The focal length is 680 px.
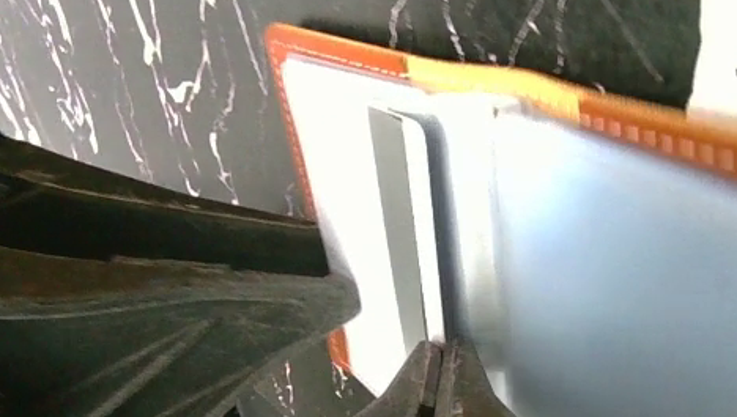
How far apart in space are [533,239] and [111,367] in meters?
0.10

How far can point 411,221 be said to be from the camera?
146mm

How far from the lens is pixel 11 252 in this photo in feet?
0.46

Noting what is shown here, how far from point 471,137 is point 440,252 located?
1.07 inches

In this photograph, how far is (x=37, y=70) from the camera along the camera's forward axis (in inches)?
15.15

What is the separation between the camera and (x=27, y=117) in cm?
44.4

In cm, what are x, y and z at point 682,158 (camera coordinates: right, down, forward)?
(4.6, -0.8, 9.6)

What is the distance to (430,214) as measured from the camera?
140 mm

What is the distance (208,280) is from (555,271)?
7.7 centimetres

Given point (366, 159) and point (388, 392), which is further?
point (366, 159)

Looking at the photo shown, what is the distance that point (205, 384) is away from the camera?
0.565 ft

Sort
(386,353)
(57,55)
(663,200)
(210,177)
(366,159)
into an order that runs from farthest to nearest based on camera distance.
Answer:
1. (57,55)
2. (210,177)
3. (386,353)
4. (366,159)
5. (663,200)

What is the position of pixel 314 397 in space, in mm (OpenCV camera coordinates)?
(-19, 70, 254)

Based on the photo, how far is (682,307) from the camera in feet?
0.33

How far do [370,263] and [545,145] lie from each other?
0.212 feet

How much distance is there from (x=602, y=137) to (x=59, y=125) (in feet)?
1.14

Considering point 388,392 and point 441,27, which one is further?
point 441,27

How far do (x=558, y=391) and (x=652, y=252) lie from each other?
0.134ft

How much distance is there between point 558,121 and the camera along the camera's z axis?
0.366 feet

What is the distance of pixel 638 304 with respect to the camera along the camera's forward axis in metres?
0.11

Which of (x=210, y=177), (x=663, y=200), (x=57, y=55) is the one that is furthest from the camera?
(x=57, y=55)

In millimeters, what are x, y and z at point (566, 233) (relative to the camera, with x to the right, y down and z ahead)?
(34, 4, 115)

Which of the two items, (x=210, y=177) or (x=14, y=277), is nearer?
(x=14, y=277)
